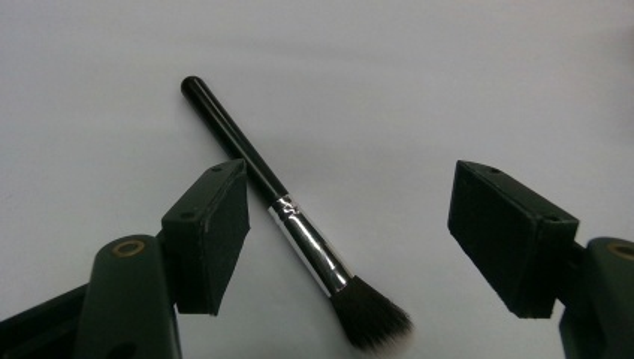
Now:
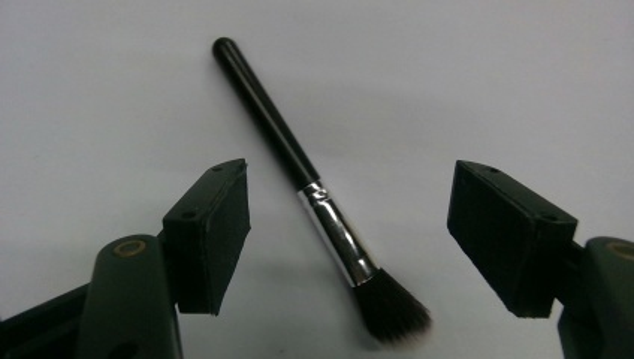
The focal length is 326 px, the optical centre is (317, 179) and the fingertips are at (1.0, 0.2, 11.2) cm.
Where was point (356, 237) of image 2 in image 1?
[328, 247]
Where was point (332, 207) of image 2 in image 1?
[302, 220]
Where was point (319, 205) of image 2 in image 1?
[289, 219]
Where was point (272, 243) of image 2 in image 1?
[247, 262]
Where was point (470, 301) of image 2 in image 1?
[449, 303]
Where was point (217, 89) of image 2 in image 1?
[188, 124]
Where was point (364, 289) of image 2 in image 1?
[340, 297]
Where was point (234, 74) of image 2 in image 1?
[202, 108]
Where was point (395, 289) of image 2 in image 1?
[371, 294]
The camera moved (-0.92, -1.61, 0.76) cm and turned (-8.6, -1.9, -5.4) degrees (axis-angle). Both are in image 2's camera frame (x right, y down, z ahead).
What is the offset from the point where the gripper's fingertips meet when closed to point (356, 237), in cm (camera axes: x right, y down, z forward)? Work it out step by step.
In image 1: (328, 247)
Lens distortion: small
Corrected for the turn = (328, 247) rotated by (8.6, 1.9, 5.4) degrees = (334, 198)
Parallax in y = 198 - 237 = -39 px
Pixels from centre = 198 - 179 = 19 px
Depth = (focal length * move down - pixels from centre * move ahead) / parallax = (326 * (-1.61) - 19 * 0.76) / (-39) = (-524.86 - 14.44) / (-39) = -539.3 / (-39) = 13.8 cm
Right of the camera = (x - centre x) * depth / focal length = (356 - 317) * 13.8 / 326 = 1.7 cm
Down from the camera = (y - centre y) * depth / focal length = (237 - 179) * 13.8 / 326 = 2.5 cm
Offset = (right, down, depth) - fingertips = (1.7, 2.5, 13.8) - (1.0, 0.2, 11.2) = (0.7, 2.3, 2.6) cm
Between the fingers? no
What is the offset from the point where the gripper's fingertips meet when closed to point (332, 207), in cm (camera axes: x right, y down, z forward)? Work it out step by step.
In image 1: (302, 220)
Lens distortion: small
Corrected for the turn = (302, 220) rotated by (8.6, 1.9, 5.4) degrees = (311, 170)
Parallax in y = 170 - 207 = -37 px
Pixels from centre = 170 - 179 = -9 px
Depth = (focal length * move down - pixels from centre * move ahead) / parallax = (326 * (-1.61) - (-9) * 0.76) / (-37) = (-524.86 - (-6.84)) / (-37) = -518.02 / (-37) = 14.0 cm
Right of the camera = (x - centre x) * depth / focal length = (332 - 317) * 14.0 / 326 = 0.6 cm
Down from the camera = (y - centre y) * depth / focal length = (207 - 179) * 14.0 / 326 = 1.2 cm
Offset = (right, down, depth) - fingertips = (0.6, 1.2, 14.0) - (1.0, 0.2, 11.2) = (-0.4, 1.0, 2.8) cm
Between the fingers? no
